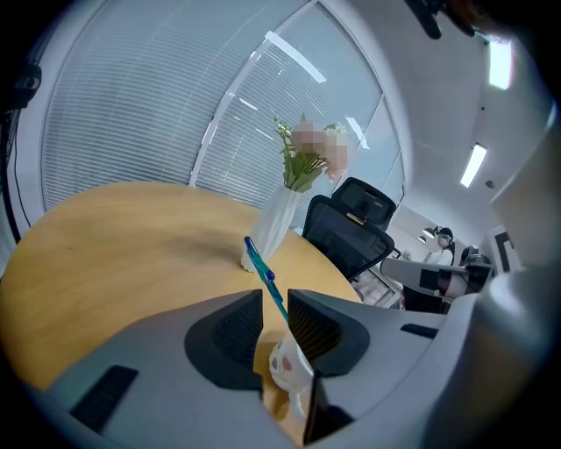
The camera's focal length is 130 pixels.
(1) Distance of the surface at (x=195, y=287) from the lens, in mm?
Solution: roughly 203 mm
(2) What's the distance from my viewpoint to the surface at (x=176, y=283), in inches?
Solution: roughly 7.3 in
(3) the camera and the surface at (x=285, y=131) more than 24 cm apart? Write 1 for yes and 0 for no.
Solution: 0
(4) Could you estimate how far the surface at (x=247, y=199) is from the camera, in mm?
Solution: roughly 857 mm
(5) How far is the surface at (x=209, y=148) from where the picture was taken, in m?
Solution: roughly 0.597 m
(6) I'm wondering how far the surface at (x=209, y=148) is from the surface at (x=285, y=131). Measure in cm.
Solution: roughly 63.3 cm
